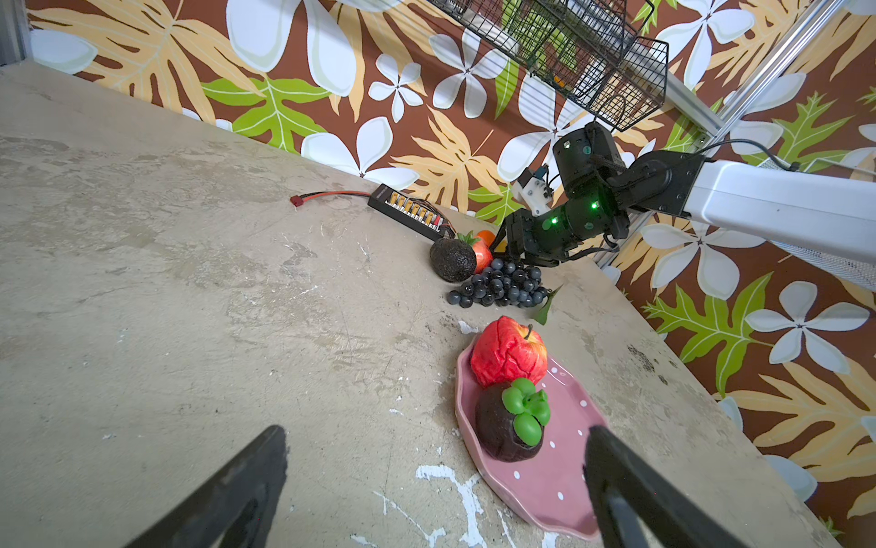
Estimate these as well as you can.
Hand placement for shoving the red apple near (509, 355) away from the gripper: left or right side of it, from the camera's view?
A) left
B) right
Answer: A
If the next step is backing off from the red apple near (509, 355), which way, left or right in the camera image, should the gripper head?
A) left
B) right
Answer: A
